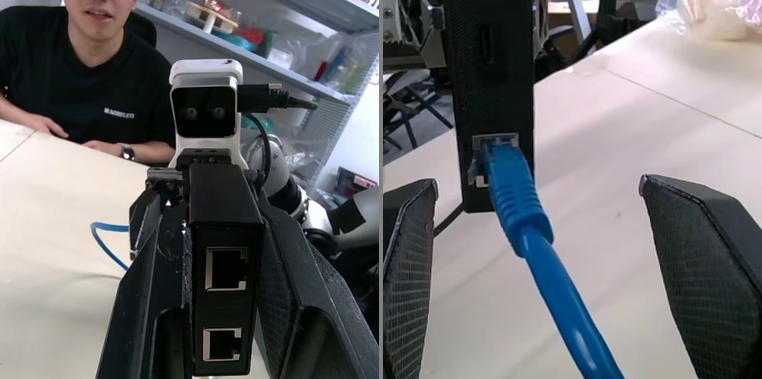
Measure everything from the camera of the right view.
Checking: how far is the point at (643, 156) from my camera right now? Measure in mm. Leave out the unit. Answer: 436
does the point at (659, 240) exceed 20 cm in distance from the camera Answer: no
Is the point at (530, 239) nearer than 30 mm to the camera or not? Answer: no
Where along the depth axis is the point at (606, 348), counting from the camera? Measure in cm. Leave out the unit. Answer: 7.1
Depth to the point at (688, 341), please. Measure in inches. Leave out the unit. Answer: 3.4
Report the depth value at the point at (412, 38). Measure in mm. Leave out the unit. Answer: 145
